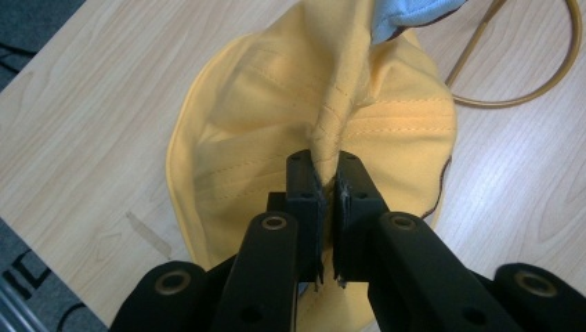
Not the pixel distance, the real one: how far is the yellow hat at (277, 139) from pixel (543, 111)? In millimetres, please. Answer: 251
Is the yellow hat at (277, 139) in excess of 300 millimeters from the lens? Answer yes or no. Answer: no
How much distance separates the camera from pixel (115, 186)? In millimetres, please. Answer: 273
